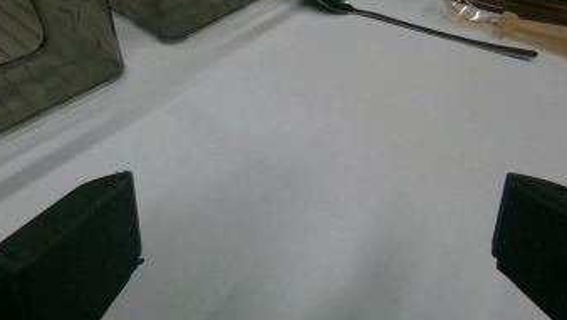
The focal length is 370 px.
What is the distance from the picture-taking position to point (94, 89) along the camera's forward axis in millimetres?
192

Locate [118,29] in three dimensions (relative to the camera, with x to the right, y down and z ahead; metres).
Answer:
(-0.104, -0.083, 0.229)

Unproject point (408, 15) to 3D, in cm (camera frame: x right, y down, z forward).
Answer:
(9.8, -11.3, 28.4)

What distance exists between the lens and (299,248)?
0.148 meters

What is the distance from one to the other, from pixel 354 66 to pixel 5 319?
0.217 metres

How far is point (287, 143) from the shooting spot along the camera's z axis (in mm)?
184

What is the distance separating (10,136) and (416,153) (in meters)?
0.197

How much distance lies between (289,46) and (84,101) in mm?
126

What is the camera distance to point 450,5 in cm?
29.1

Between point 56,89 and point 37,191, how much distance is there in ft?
0.174

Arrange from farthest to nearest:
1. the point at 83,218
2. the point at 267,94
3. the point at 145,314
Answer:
the point at 267,94 > the point at 145,314 > the point at 83,218

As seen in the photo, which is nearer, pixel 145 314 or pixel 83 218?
pixel 83 218

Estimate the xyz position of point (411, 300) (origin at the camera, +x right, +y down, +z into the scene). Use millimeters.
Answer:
(50, 54, 140)

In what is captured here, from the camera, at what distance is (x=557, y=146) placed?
8.10 inches

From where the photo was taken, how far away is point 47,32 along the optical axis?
0.155 metres

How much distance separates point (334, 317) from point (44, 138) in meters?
0.151

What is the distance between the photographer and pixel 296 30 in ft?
0.823

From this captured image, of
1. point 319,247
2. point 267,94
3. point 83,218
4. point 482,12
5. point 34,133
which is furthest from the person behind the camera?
point 482,12

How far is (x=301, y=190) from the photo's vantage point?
167 millimetres

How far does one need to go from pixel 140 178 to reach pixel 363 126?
4.58 inches

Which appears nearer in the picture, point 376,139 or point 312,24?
point 376,139

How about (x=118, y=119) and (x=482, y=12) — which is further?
(x=482, y=12)

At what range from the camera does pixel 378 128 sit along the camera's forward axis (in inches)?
7.82
